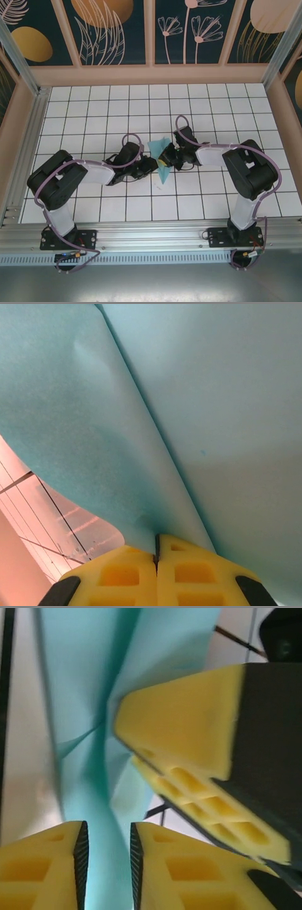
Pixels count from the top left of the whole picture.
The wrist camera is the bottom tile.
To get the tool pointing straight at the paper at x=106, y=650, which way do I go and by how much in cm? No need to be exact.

left 0 centimeters, up 5 centimeters

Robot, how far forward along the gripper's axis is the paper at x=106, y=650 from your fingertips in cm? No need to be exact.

approx. 4 centimeters

